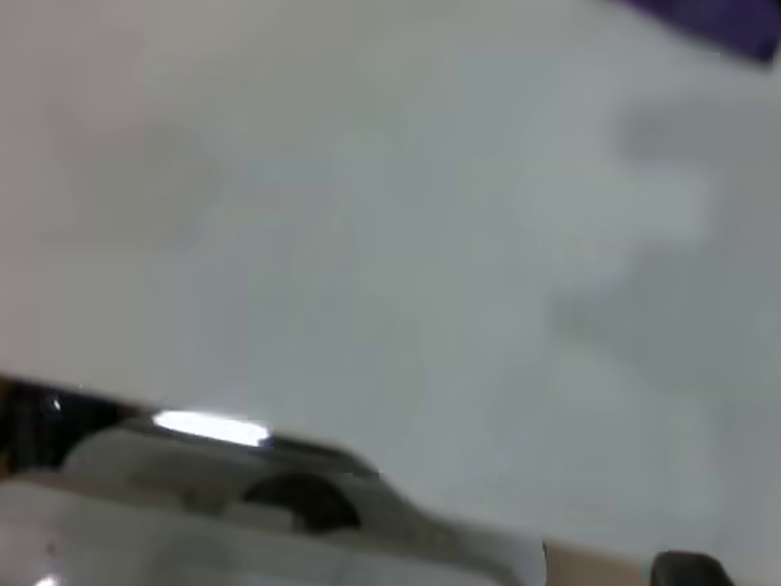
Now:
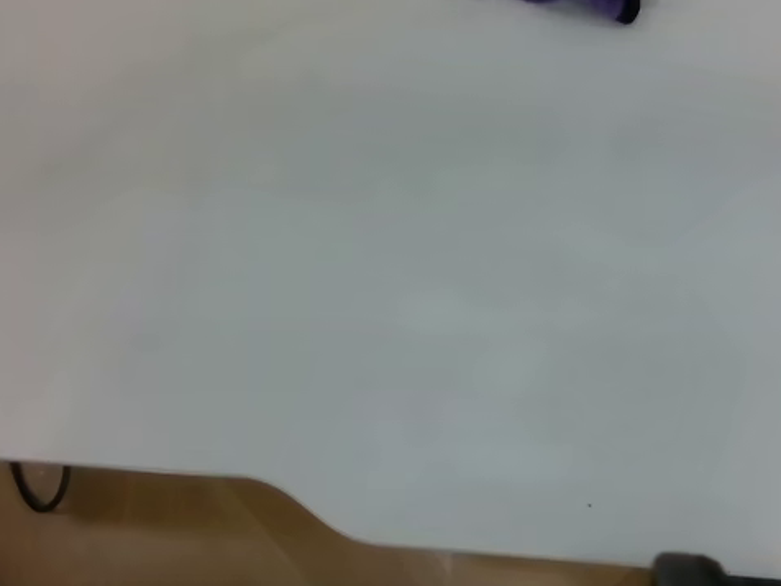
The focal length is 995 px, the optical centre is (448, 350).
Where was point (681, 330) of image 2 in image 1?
[751, 386]
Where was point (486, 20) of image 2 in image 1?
[615, 32]
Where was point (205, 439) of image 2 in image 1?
[302, 419]
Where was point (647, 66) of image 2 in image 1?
[776, 109]
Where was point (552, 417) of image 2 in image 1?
[614, 447]
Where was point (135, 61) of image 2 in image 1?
[247, 31]
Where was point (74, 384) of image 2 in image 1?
[187, 353]
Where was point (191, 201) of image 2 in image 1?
[298, 192]
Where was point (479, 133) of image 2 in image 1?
[589, 160]
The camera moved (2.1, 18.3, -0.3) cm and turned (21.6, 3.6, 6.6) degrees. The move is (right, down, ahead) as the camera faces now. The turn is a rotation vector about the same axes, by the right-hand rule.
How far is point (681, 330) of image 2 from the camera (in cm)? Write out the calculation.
In image 1: (751, 386)
Lens distortion: small
With the camera's turn undone = (751, 386) rotated by (-21.6, -3.6, -6.6) degrees = (730, 745)
Disparity in y = 745 - 330 = 415 px
Pixels from centre = 745 - 350 = 395 px
Depth = (focal length × move down - pixels from centre × move ahead) / disparity = (995 × 18.3 - 395 × (-0.3)) / 415 = (18208.5 - (-118.5)) / 415 = 18327 / 415 = 44.2 cm
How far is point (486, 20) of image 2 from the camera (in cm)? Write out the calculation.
In image 1: (615, 32)
Lens distortion: small
With the camera's turn undone = (615, 32) rotated by (-21.6, -3.6, -6.6) degrees = (530, 405)
Disparity in y = 405 - 20 = 385 px
Pixels from centre = 405 - 350 = 55 px
Depth = (focal length × move down - pixels from centre × move ahead) / disparity = (995 × 18.3 - 55 × (-0.3)) / 385 = (18208.5 - (-16.5)) / 385 = 18225 / 385 = 47.3 cm
